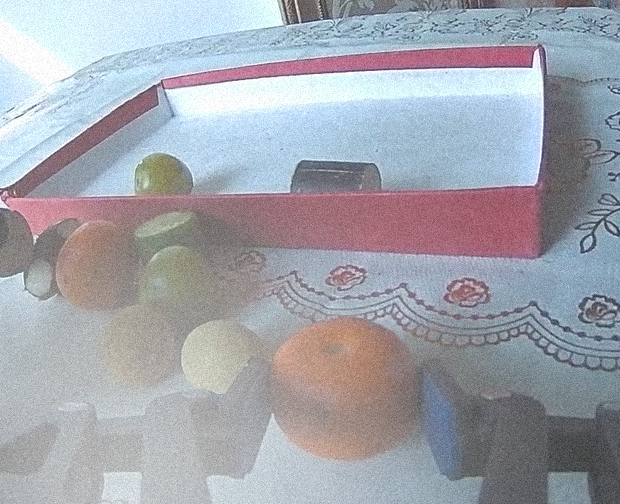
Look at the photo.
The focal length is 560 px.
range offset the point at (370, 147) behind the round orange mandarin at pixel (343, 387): 20.7 cm
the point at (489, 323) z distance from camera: 19.7 cm
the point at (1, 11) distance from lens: 88.8 cm
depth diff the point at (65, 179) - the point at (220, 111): -7.5 cm
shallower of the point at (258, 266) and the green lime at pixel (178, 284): the green lime at pixel (178, 284)
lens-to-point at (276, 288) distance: 24.5 cm
